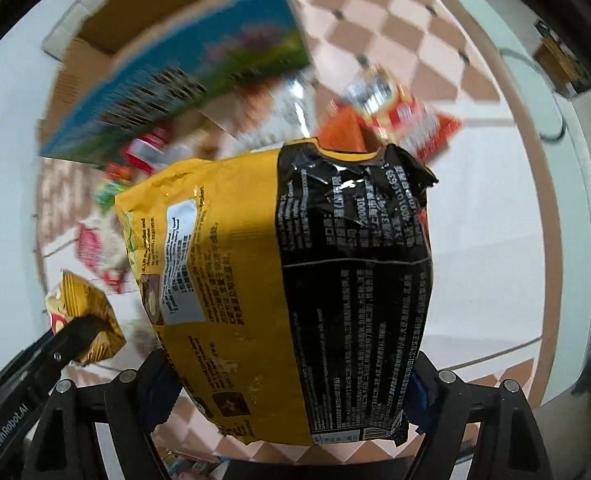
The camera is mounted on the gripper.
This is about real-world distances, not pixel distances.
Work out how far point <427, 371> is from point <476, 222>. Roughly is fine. ~159 millimeters
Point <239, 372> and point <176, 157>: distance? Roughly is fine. ~242 millimeters
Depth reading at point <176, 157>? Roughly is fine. ~241 millimeters
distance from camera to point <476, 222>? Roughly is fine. ~173 millimeters
